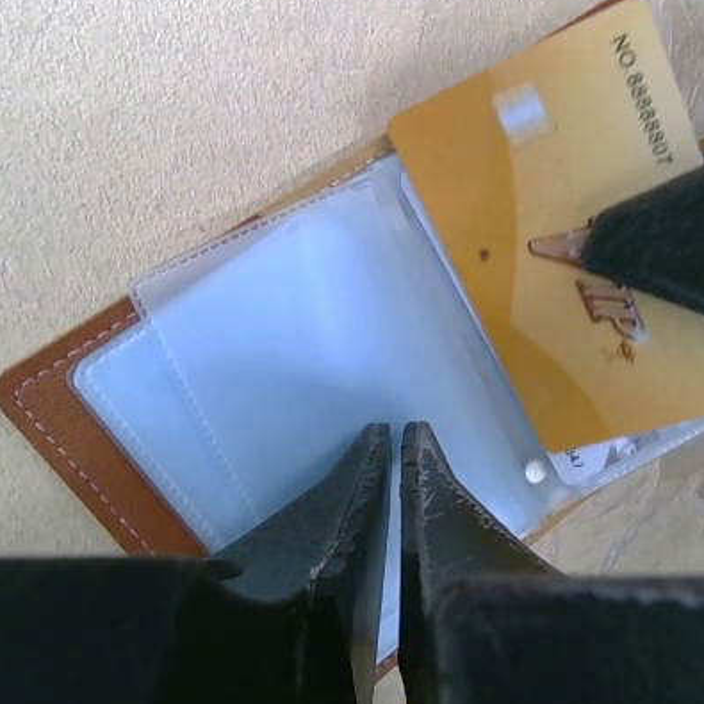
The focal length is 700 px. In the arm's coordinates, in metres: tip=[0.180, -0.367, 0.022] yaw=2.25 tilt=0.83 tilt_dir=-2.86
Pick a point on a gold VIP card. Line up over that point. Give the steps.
Gold VIP card: pixel (576, 123)
Going straight down, the gripper lands at: (380, 428)
Gap right in the picture ≈ 0.032 m
Gap up in the picture ≈ 0.065 m
Picture right, in the arm's axes = (cos(yaw), sin(yaw)) = (cos(2.25), sin(2.25)) = (-0.628, 0.778)
Picture up, in the arm's axes = (-sin(yaw), cos(yaw)) = (-0.778, -0.628)
Move = gap right * picture right + gap up * picture up = 0.032 * (-0.628, 0.778) + 0.065 * (-0.778, -0.628) = (-0.071, -0.016) m
New position = tip + move = (0.180, -0.367) + (-0.071, -0.016) = (0.109, -0.383) m
Distance to move = sqrt((-0.071)^2 + (-0.016)^2) = 0.073 m
Lined up before the move (within 0.02 m)? 0.073 >= 0.02, so no
